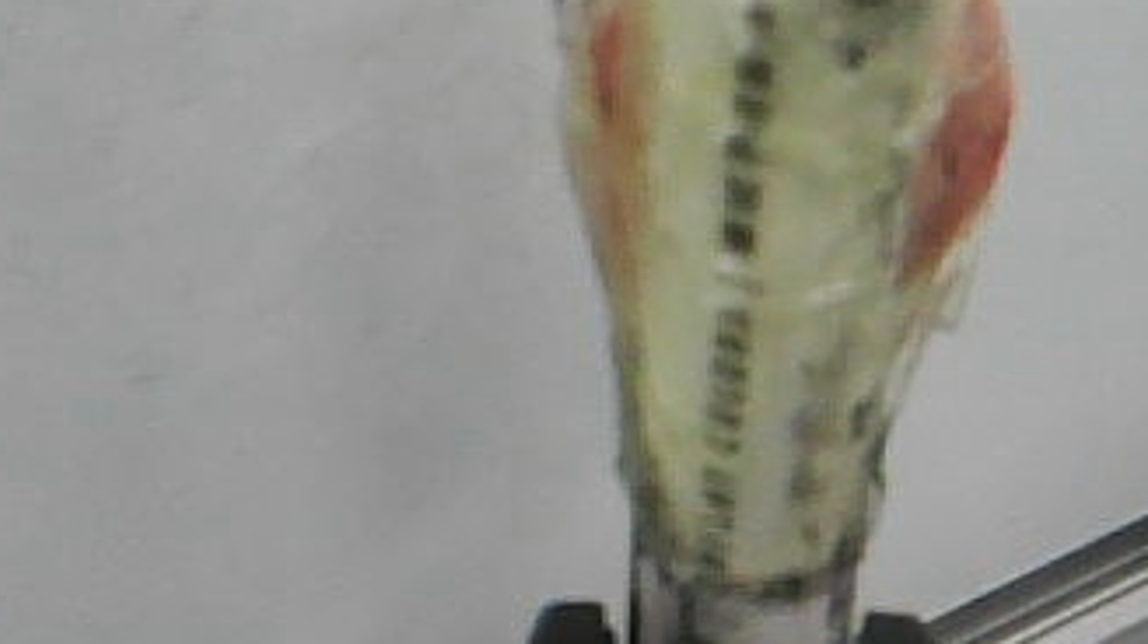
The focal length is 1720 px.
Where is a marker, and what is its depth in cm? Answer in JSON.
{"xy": [792, 96], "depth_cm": 8.8}
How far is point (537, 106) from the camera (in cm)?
14.0
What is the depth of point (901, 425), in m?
0.171
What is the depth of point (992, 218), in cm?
16.5
